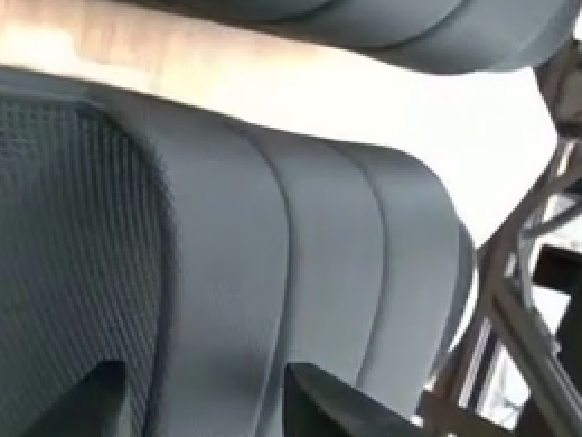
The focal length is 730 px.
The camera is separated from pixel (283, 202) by 11.8 cm.
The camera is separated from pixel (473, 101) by 28.4 cm.
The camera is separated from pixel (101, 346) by 10.4 cm.
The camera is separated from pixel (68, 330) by 10.1 cm.
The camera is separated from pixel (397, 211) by 14.8 cm.
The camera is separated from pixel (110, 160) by 9.9 cm.
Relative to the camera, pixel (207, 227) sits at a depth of 10.4 cm.
